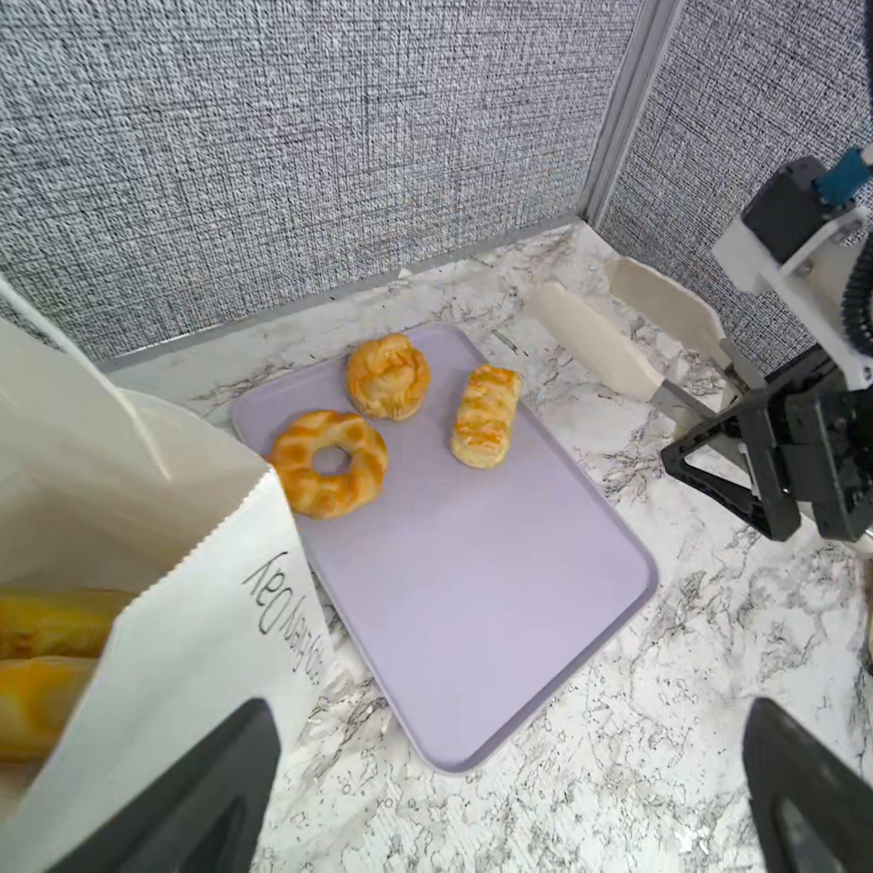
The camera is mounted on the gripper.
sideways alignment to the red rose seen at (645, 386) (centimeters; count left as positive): Not in frame
